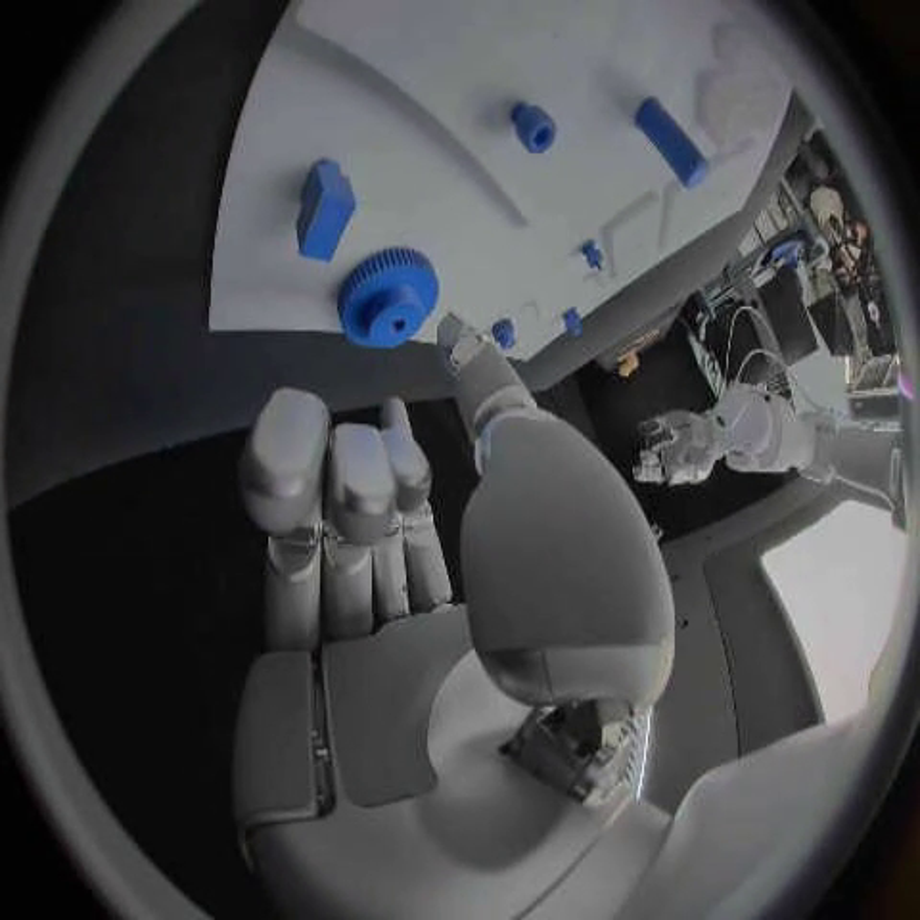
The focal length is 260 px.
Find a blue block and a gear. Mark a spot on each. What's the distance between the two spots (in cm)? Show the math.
Blue block: at (322, 209), depth ~ 5.8 cm
Gear: at (391, 299), depth ~ 12.1 cm
Gap across the image ~ 1.0 cm
Depth gap = 12.1 - 5.8 = 6.3 cm
Straight-line distance = sqrt(gap across the image**2 + depth gap**2) = sqrt(1.0**2 + 6.3**2) = 6.4 cm
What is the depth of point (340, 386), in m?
0.22
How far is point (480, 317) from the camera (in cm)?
21.5
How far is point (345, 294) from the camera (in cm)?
11.7
